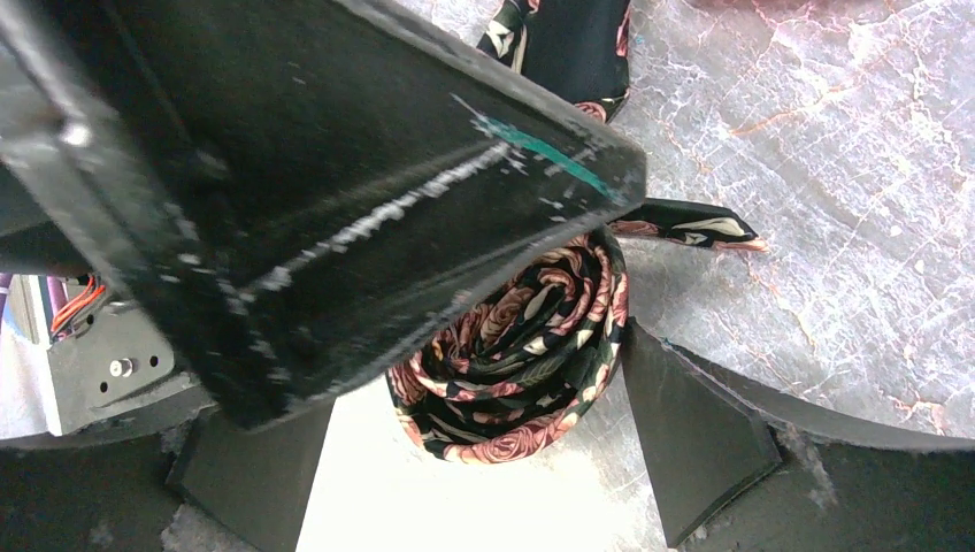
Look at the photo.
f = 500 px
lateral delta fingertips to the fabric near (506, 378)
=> 0.8 cm to the right
